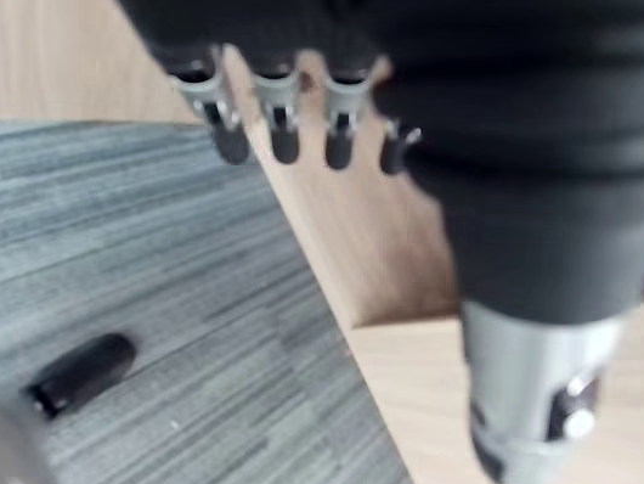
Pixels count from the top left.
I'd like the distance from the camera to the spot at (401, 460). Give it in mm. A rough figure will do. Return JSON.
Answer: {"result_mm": 719}
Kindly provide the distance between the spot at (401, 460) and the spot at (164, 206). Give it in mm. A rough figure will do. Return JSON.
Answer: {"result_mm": 643}
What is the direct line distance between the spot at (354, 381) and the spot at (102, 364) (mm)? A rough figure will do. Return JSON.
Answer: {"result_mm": 417}
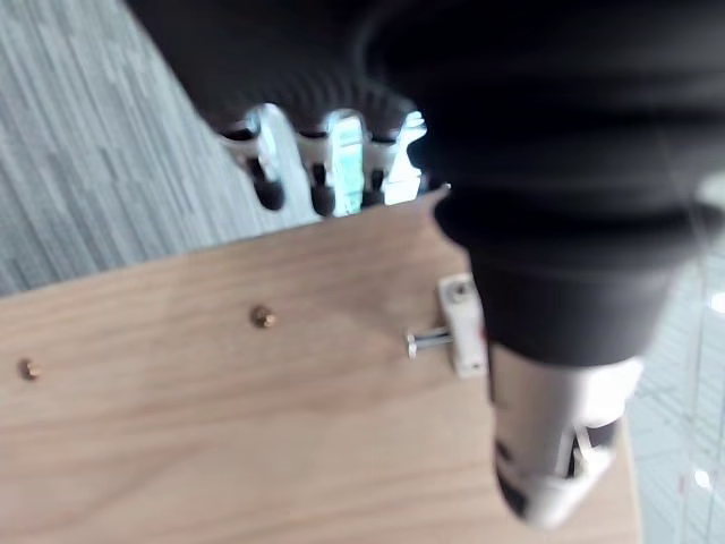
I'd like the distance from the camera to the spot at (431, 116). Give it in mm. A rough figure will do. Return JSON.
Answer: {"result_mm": 53}
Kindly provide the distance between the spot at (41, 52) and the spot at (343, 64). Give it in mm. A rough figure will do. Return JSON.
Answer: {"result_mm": 1192}
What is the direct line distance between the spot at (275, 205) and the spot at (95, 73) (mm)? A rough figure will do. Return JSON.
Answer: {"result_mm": 1171}
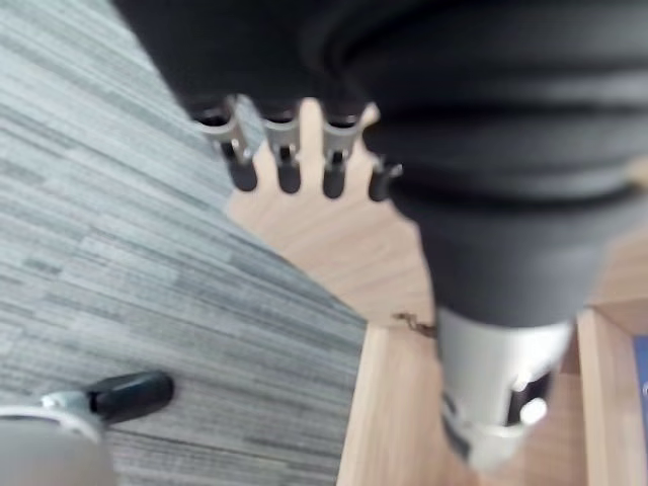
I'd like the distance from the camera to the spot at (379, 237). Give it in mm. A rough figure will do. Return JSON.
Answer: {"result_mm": 439}
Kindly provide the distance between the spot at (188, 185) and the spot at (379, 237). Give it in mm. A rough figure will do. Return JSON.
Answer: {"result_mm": 437}
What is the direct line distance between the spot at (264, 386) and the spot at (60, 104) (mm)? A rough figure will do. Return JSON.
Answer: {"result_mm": 657}
